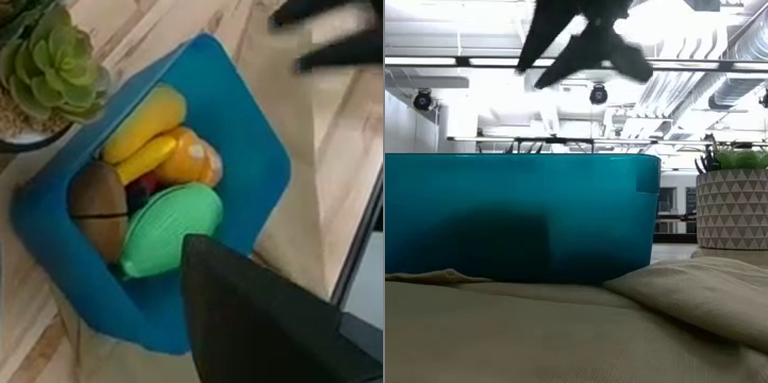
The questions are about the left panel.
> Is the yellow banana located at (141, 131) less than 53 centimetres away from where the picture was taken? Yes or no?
yes
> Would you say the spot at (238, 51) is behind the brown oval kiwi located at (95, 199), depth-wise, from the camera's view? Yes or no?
yes
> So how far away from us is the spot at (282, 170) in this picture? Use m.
0.464 metres
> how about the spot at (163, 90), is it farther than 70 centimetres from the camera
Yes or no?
no
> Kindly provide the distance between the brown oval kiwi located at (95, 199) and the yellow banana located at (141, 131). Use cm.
7.7 centimetres
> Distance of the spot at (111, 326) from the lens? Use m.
0.365 metres
